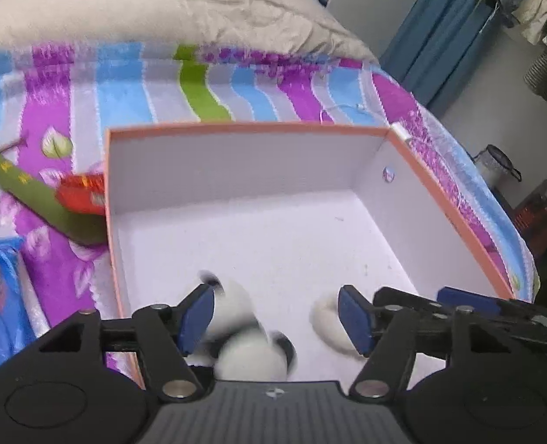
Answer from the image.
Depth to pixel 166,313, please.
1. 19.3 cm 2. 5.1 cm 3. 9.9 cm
3

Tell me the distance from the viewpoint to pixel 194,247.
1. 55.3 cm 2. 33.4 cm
2

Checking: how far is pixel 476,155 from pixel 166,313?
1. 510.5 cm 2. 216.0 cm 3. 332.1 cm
2

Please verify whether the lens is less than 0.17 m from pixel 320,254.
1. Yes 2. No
2

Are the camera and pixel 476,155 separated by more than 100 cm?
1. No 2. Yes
2

